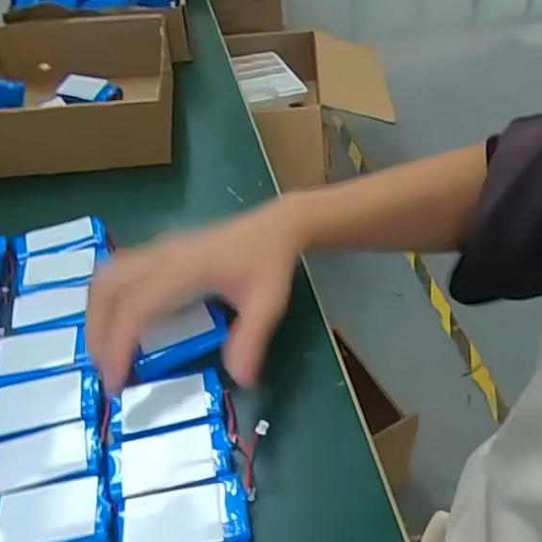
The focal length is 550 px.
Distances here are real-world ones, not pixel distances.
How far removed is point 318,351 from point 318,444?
6.6 cm

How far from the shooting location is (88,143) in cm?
52.1

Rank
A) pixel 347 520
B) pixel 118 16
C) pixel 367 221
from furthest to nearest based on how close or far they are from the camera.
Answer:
pixel 118 16 → pixel 367 221 → pixel 347 520

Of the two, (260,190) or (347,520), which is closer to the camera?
(347,520)

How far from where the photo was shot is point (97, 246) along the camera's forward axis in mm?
448

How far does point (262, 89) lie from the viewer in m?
1.43

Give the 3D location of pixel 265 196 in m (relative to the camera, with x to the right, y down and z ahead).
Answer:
(-0.005, -0.071, 0.523)

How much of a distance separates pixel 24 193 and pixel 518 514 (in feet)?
1.61

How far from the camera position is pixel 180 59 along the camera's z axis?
0.70 metres

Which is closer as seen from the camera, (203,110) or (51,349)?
(51,349)

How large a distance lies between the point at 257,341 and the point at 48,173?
0.31m

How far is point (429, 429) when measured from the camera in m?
1.05

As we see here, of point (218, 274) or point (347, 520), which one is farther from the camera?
point (218, 274)

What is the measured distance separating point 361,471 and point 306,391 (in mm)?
63

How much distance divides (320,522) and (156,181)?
1.179ft

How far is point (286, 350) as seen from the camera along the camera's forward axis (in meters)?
0.39

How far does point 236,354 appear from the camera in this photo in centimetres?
34.4

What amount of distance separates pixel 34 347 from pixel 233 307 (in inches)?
5.44

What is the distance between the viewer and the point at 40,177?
54.3cm

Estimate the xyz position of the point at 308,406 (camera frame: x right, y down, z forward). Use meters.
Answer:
(0.025, 0.088, 0.362)

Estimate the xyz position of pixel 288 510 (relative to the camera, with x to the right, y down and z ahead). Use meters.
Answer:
(0.011, 0.139, 0.325)

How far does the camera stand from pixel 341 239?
404mm

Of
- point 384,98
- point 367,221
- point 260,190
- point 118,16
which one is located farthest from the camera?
point 384,98
